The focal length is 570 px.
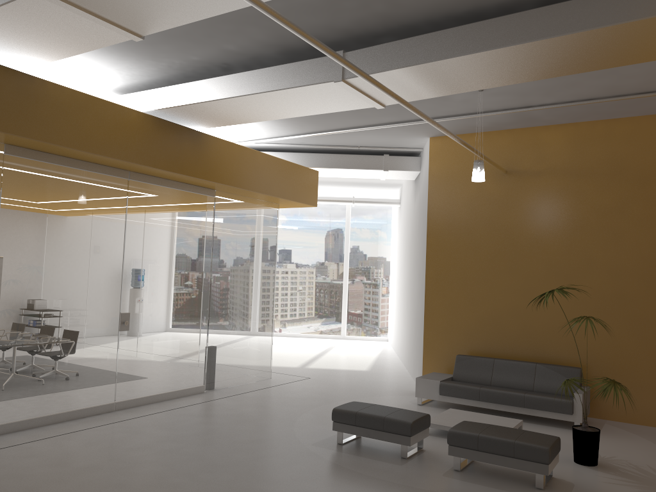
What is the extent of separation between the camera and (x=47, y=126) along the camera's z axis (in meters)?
6.34

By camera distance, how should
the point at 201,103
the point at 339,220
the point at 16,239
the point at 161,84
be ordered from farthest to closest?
the point at 339,220 → the point at 161,84 → the point at 201,103 → the point at 16,239

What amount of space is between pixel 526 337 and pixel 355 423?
12.8 feet

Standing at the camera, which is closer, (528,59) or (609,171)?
(528,59)

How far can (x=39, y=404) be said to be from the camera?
22.3ft

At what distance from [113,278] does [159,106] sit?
2382 millimetres

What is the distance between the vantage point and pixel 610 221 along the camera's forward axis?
8522 mm

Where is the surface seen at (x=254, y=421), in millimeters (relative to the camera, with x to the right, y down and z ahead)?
(-967, 2299, 7428)

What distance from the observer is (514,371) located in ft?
28.5

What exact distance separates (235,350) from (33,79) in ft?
17.5

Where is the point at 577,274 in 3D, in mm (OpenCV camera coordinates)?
(3826, 437, 8710)

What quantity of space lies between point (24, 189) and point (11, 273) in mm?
985

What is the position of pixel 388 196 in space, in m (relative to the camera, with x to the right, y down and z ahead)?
(1.87, -1.52, 17.57)

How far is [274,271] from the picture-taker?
10684 mm

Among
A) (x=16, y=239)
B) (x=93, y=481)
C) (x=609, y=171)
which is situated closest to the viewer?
(x=93, y=481)

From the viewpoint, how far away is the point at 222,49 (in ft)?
21.5

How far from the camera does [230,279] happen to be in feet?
31.7

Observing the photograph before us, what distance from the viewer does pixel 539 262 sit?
29.6 ft

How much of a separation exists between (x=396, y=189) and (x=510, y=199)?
6.85 m

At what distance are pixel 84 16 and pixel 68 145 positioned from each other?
202cm

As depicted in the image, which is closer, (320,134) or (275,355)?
(320,134)

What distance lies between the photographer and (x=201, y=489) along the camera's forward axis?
503 centimetres
